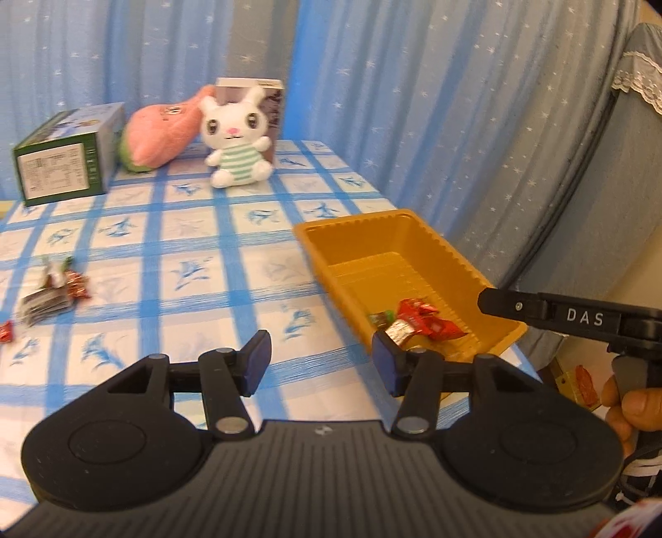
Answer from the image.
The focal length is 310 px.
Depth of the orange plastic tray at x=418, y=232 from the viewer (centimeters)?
The orange plastic tray at x=418, y=232 sits about 46.7 centimeters away.
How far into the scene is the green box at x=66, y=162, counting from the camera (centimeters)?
Somewhere near 39.4 centimeters.
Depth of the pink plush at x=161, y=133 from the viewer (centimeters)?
Estimated at 50.5 centimeters.
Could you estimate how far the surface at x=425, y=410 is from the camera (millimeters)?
Depth: 65 millimeters.
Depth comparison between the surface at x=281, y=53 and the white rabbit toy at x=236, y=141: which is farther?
The surface at x=281, y=53 is deeper.
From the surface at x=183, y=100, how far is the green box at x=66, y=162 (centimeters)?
Around 42.7 centimeters.
